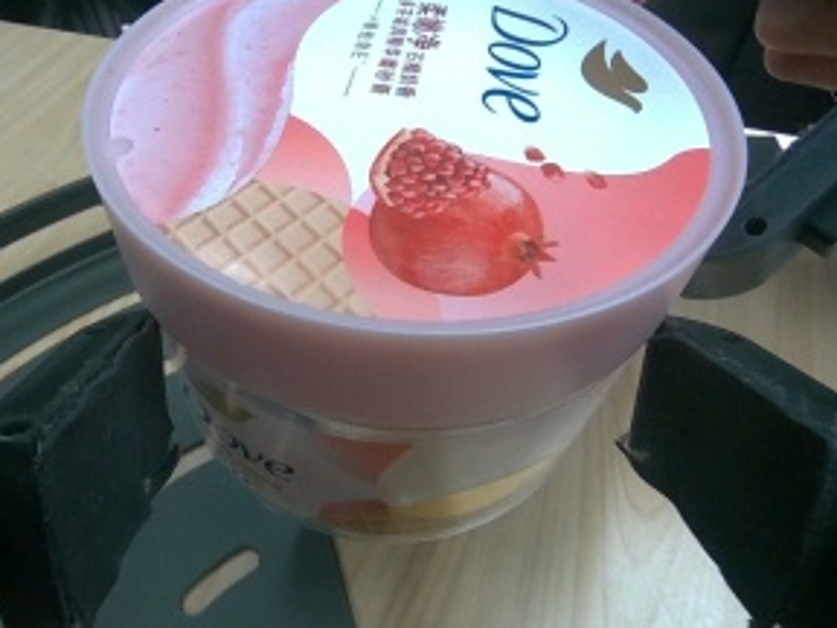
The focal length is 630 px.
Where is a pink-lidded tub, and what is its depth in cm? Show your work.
Position in the image: (417, 164)
Opposite edges: (126, 258), (698, 258)
Size in the image = 698 - 126 = 572 px
Physical size ≈ 6.6 cm
Distance from the camera = focal length · physical size / size in the image = 630 · 6.6 / 572 = 7.3 cm
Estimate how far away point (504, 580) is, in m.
0.181
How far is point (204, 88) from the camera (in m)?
0.083
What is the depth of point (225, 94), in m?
0.082
